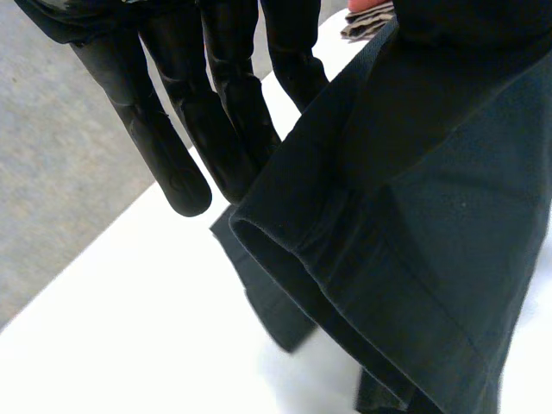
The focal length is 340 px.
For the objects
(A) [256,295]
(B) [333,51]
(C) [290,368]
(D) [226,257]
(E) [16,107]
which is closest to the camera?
(C) [290,368]

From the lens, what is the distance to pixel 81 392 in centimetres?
41.7

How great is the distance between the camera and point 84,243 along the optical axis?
75.2 cm

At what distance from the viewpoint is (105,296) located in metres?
0.551

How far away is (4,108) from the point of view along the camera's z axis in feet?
2.027

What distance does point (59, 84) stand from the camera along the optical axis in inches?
25.90

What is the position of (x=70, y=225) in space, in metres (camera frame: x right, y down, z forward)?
(-0.447, 0.034, 0.727)

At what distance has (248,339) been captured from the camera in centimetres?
34.8

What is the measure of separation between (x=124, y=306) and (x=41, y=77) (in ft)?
1.559

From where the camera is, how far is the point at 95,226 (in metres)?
0.757

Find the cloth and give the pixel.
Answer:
(414,216)

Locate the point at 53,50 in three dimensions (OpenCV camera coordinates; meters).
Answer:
(-0.426, -0.305, 0.641)

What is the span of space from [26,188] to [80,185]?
0.311 feet

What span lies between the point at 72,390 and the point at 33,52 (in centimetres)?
59.1

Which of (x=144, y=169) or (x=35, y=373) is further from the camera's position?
(x=144, y=169)

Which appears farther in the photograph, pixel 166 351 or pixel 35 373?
pixel 35 373

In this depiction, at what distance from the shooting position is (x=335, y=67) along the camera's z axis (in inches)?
27.89

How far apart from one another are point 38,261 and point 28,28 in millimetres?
454
